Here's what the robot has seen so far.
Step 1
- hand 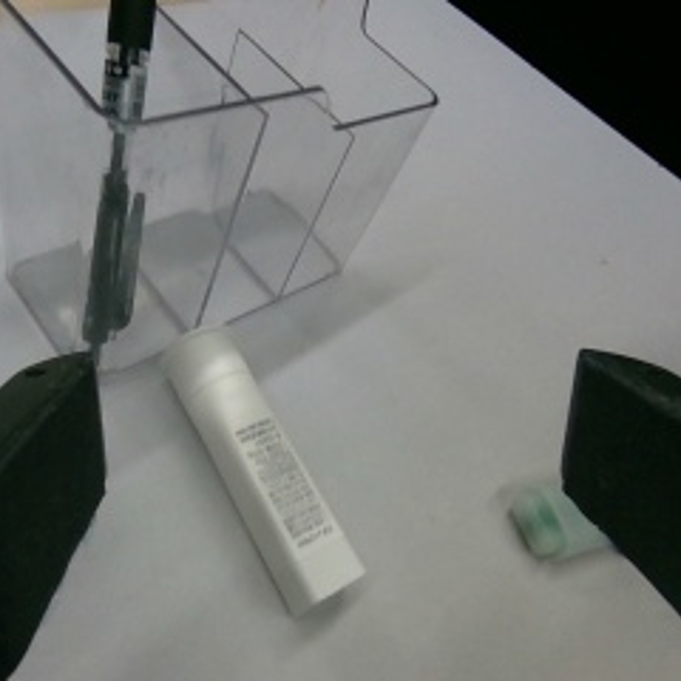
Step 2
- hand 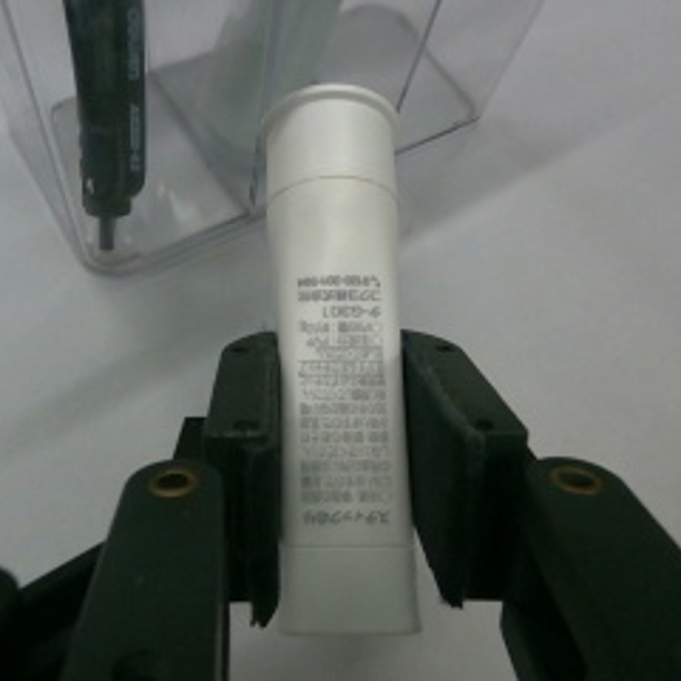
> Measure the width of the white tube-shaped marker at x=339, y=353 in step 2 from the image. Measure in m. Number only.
0.016
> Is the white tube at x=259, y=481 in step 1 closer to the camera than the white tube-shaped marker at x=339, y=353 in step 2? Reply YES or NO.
NO
